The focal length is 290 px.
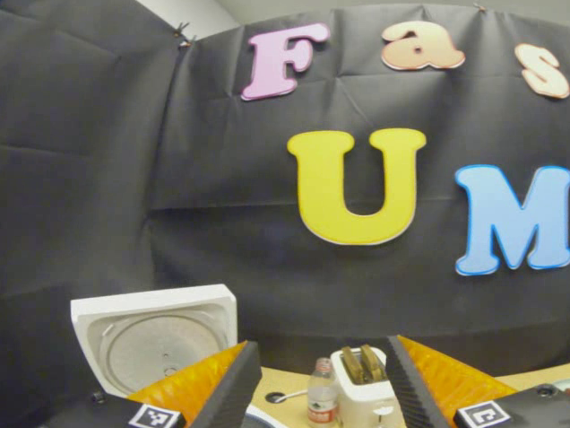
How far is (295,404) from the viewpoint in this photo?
64.3 centimetres

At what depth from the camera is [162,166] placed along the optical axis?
937 mm

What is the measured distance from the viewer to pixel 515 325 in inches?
22.10

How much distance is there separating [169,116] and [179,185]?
31.8 cm

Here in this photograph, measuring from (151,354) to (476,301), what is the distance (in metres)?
0.770

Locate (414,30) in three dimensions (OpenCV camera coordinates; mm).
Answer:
(398, -698, 687)

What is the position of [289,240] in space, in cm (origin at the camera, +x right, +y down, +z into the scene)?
(1.3, 8.2, 78.9)

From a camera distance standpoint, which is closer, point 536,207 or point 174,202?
point 536,207

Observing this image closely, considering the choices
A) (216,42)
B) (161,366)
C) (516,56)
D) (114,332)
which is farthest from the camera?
(216,42)

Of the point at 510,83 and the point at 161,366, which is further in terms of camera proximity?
the point at 510,83

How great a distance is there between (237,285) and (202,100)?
72.9cm

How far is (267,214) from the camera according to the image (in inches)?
31.92

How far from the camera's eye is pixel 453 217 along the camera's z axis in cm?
64.8

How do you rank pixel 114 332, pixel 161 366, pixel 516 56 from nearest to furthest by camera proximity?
pixel 114 332 → pixel 161 366 → pixel 516 56

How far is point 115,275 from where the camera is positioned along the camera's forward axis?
0.779 meters

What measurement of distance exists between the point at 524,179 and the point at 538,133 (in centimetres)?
17.3

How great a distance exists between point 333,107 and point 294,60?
0.256 m

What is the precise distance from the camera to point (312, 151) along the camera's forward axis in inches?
30.15

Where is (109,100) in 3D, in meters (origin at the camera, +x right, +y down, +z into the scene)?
(-0.598, -0.421, 0.754)

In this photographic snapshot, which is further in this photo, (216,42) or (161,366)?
(216,42)

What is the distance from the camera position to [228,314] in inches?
17.45

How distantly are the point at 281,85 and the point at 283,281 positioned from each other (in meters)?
0.679

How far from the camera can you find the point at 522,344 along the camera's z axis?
54.6 cm
